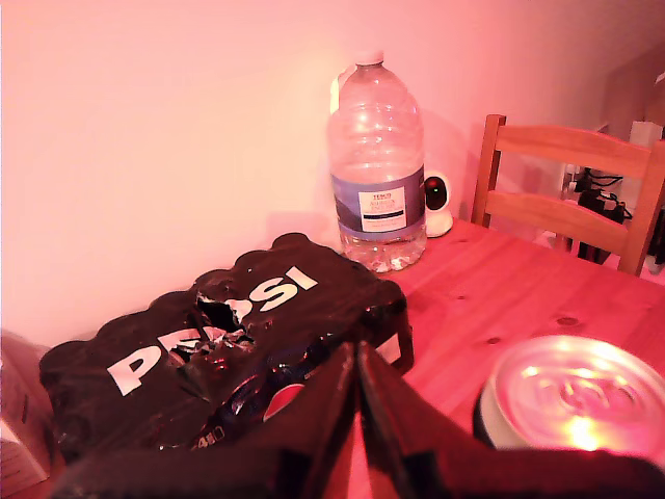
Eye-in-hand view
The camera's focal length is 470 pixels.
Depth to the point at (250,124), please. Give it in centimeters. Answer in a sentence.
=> The point at (250,124) appears at a camera distance of 66.2 cm.
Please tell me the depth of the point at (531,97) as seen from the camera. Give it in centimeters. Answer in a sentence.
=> The point at (531,97) is at a depth of 113.1 cm.
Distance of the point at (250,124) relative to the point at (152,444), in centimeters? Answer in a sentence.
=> Measured in 3D, the distance from the point at (152,444) to the point at (250,124) is 42.9 cm.
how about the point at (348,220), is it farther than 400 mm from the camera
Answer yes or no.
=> Yes
